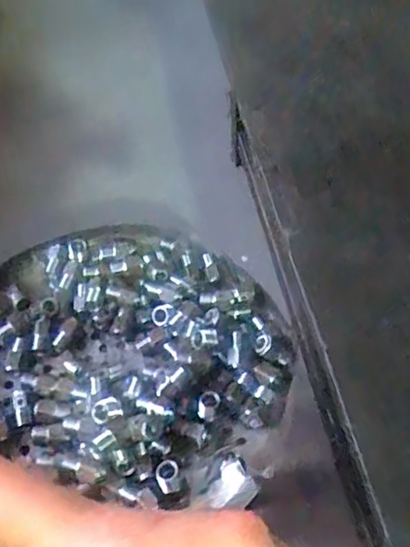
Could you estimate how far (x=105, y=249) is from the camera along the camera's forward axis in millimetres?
728

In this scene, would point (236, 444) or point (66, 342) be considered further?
point (66, 342)

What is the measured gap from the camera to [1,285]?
0.713 meters

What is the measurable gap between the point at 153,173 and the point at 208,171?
13.7cm

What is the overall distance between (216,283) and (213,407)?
0.163 m

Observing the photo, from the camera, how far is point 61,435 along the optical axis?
59.7 cm

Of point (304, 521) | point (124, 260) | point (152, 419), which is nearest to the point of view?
point (152, 419)

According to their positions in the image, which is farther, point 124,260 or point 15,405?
point 124,260

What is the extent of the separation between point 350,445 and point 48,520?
0.711ft

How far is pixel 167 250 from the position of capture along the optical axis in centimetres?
75.7

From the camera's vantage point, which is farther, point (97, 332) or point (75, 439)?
point (97, 332)

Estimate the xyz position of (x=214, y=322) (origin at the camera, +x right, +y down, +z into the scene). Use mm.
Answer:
(11, 55, 656)

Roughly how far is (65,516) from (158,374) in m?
0.363

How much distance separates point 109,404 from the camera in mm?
587

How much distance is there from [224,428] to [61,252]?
302mm

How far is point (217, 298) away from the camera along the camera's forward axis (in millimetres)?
670

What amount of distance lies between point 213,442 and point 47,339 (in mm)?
227

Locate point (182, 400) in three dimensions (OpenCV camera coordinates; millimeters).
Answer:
(-24, 135, 615)

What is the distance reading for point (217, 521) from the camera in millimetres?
256

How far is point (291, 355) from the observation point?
0.649m

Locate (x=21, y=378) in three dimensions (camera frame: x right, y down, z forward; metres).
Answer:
(-0.208, 0.119, 0.654)

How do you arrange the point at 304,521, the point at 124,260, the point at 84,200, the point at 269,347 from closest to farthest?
1. the point at 269,347
2. the point at 124,260
3. the point at 304,521
4. the point at 84,200

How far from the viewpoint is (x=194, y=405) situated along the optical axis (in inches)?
24.20
